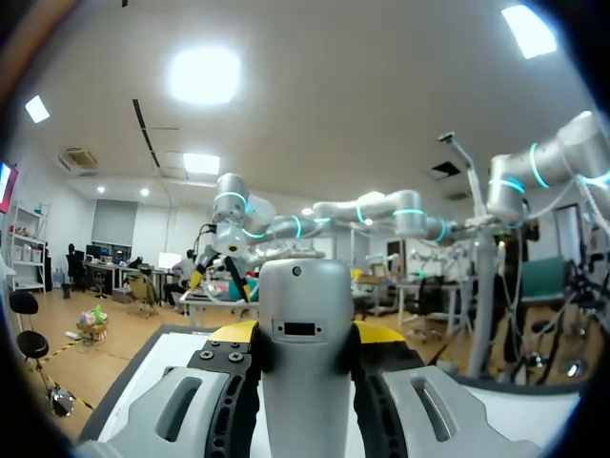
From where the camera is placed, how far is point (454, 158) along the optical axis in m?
2.354

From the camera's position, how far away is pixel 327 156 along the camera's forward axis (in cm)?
281.6

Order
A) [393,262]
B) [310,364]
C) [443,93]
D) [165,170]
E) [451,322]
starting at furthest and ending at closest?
[393,262] → [165,170] → [451,322] → [443,93] → [310,364]

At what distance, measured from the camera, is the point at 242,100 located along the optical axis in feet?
5.476

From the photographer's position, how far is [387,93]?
150.9 centimetres

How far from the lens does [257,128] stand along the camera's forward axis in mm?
2159

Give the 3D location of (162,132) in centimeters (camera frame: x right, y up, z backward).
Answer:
(-194.4, 137.2, -186.8)

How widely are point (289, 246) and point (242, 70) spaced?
5.472 feet

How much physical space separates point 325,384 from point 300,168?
11.045 ft

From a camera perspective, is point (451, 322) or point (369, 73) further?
point (451, 322)

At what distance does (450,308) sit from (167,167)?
5049 millimetres

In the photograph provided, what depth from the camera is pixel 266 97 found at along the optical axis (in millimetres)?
1666

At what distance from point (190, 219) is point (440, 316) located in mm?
5655

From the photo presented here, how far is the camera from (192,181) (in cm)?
338.5

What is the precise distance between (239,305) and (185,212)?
156.93 inches

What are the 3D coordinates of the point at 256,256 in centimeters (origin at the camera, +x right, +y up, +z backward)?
(-45.7, -17.2, -169.3)

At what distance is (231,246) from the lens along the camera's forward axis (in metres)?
0.466

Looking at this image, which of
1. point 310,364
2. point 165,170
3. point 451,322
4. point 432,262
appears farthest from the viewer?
point 432,262

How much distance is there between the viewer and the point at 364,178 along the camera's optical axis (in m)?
3.437

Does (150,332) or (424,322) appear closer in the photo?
(150,332)

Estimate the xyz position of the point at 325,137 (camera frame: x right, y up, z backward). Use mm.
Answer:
(198, 1263, -2379)

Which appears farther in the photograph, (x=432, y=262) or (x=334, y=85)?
(x=432, y=262)

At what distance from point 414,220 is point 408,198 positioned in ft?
0.282
